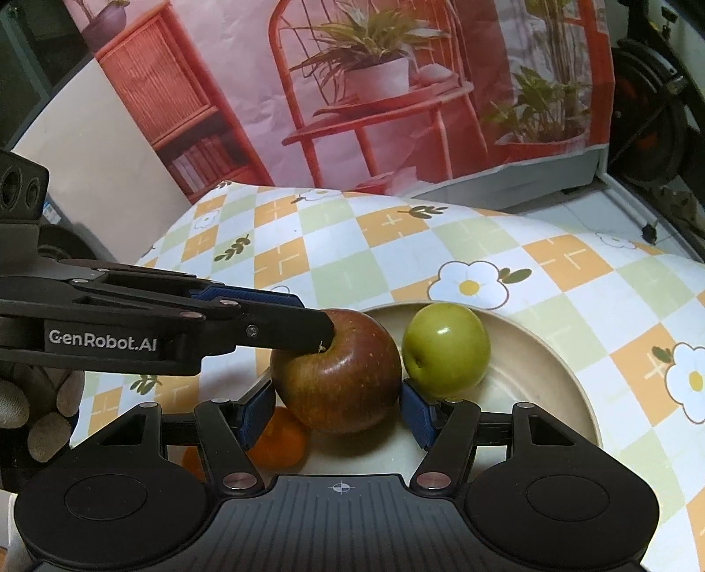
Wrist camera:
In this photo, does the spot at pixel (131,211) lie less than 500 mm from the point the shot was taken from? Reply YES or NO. NO
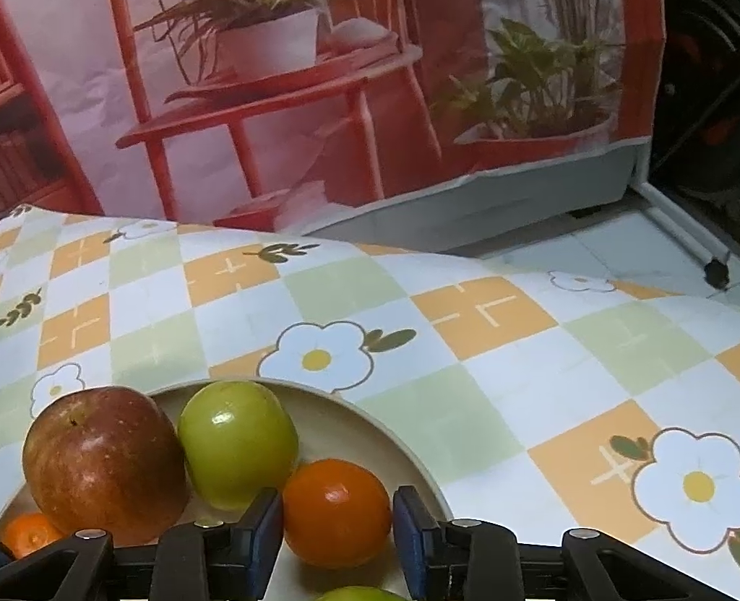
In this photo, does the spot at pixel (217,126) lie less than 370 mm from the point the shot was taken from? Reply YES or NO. NO
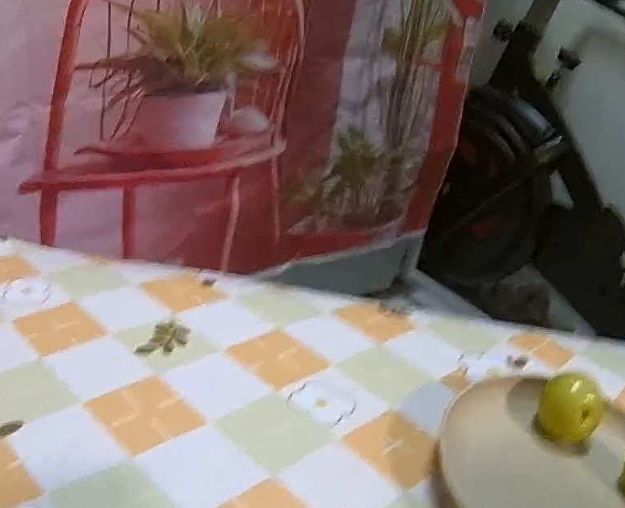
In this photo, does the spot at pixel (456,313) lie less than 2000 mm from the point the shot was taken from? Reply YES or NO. YES
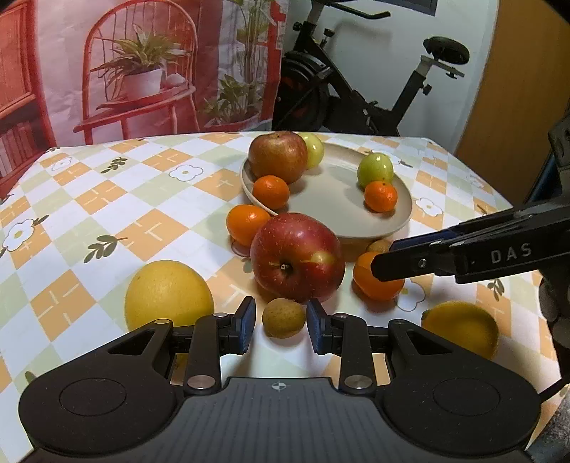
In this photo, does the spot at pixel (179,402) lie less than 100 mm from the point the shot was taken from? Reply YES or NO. YES
